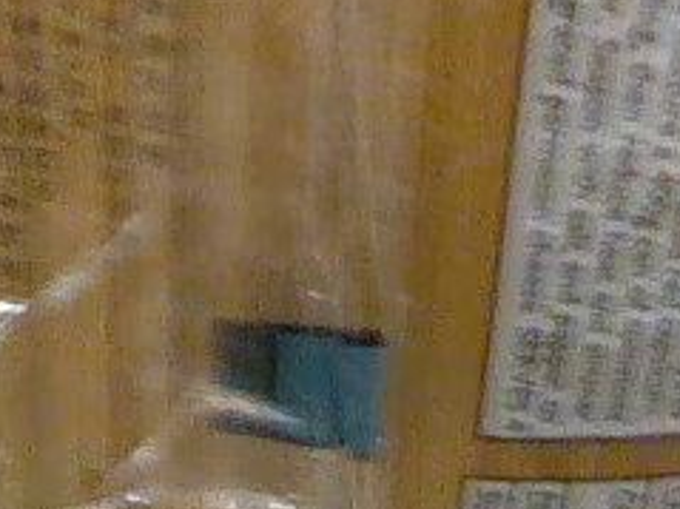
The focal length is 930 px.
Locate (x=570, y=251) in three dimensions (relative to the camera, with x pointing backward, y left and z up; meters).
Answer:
(-0.054, -0.013, 0.000)

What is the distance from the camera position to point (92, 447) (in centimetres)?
6.2

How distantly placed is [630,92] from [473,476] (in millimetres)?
25

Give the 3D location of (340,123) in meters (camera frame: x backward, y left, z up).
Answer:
(-0.052, 0.000, 0.007)

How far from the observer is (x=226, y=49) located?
2.02 inches

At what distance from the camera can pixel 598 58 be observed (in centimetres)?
5.0

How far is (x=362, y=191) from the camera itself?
0.053m

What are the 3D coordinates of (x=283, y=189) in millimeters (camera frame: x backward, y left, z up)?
(-54, 3, 4)

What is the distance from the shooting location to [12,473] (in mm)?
64

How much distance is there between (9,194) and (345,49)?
0.023 meters

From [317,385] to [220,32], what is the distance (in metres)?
0.022

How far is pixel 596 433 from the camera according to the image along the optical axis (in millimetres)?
58

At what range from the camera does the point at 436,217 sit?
5.3 centimetres

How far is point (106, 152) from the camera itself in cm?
5.4

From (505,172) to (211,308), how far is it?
1.9 cm

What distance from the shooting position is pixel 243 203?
54 mm
